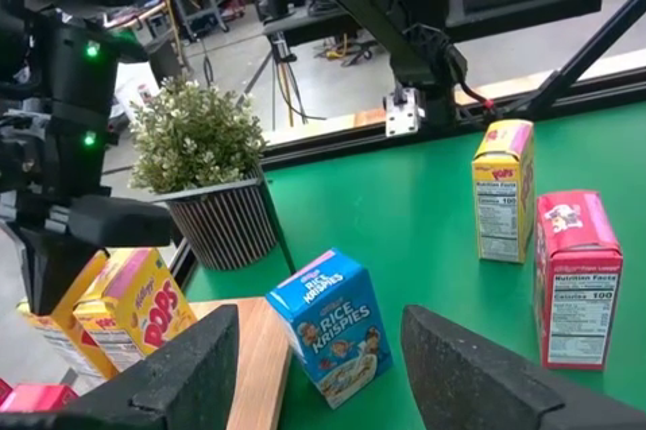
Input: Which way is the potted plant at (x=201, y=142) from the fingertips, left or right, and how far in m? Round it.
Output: 0.10 to the left
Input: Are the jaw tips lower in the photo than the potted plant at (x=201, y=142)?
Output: yes
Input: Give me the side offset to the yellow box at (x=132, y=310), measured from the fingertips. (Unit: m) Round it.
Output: 0.12 to the left
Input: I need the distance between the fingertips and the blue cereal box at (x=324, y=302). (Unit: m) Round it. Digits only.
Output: 0.21
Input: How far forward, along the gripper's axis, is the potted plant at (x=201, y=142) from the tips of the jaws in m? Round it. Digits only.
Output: 0.40
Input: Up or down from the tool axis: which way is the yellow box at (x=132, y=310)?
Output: down
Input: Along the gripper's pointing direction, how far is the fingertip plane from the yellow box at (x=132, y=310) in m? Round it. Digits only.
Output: 0.20
